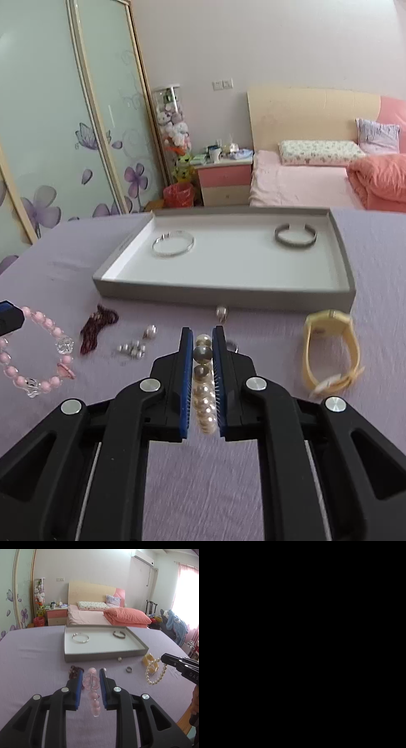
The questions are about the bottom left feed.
[request] The surface at (121, 587) is it farther from camera than the surface at (143, 691)? (Y/N)
[reply] Y.
[request] The surface at (65, 604) is it farther from camera than the surface at (131, 587)? (Y/N)
[reply] N.
[request] The surface at (50, 656) is it farther from camera than the surface at (35, 620)? (Y/N)
[reply] N.
[request] What is the direct line distance between the surface at (70, 658) and the surface at (143, 691)? Reply in plain English.
[reply] Approximately 0.8 feet.
[request] What's the depth to the surface at (70, 658)? Reply in plain English.
[reply] Close to 0.9 feet.
